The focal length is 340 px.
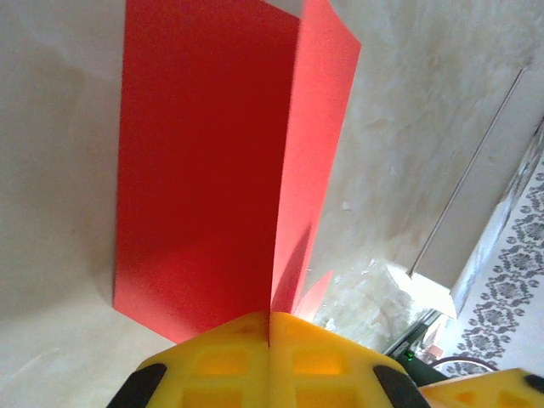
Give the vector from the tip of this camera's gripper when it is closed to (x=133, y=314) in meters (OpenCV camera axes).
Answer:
(-0.042, -0.001, 0.010)

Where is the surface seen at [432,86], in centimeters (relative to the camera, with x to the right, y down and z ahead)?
(10.6, -7.7, 21.2)

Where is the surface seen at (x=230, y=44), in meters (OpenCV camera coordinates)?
(-0.008, -0.039, 0.079)

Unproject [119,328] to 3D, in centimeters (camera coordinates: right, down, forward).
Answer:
(-4.7, 3.9, 10.7)

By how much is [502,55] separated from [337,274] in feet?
0.858

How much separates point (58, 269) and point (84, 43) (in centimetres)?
5.6

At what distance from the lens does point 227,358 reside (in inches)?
2.85

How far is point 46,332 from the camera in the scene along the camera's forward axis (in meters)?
0.090

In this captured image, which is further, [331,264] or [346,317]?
[346,317]

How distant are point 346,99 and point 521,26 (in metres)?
0.281

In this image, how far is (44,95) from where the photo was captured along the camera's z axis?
0.071 metres

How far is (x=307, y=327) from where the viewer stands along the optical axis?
0.080 meters

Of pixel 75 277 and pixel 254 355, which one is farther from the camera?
pixel 75 277

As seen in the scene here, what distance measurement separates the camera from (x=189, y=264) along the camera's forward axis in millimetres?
98

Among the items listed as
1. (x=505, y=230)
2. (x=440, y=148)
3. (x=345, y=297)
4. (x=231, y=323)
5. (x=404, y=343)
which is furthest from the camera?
(x=505, y=230)

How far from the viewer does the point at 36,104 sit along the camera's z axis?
0.071 metres

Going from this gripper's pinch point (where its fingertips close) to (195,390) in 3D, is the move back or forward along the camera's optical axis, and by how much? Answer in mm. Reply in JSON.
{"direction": "back", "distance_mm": 35}

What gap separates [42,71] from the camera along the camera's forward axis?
0.069 metres

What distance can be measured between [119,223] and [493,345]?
29.74 inches

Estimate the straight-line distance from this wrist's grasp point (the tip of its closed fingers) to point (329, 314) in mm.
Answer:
145

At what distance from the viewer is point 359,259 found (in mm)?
229

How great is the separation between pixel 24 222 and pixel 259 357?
62mm

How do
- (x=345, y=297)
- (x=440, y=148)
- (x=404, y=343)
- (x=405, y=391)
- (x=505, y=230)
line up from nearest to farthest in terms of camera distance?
1. (x=405, y=391)
2. (x=345, y=297)
3. (x=440, y=148)
4. (x=404, y=343)
5. (x=505, y=230)

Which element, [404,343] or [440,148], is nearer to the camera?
[440,148]

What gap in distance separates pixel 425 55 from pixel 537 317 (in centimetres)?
60.8

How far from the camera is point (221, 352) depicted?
7.2 centimetres

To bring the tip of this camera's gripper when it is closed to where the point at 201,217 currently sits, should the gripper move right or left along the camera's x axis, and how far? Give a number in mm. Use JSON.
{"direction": "left", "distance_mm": 19}
